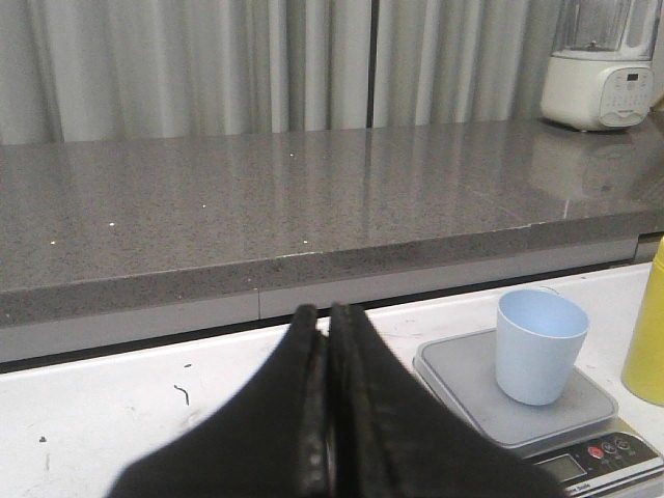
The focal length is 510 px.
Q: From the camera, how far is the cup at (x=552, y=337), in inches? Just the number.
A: 16.2
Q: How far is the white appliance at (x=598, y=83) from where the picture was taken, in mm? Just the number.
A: 1157
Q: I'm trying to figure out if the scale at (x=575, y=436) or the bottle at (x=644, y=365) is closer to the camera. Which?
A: scale
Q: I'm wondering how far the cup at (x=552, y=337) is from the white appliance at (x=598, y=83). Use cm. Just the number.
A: 95.0
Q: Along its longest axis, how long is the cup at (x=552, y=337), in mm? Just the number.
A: 102
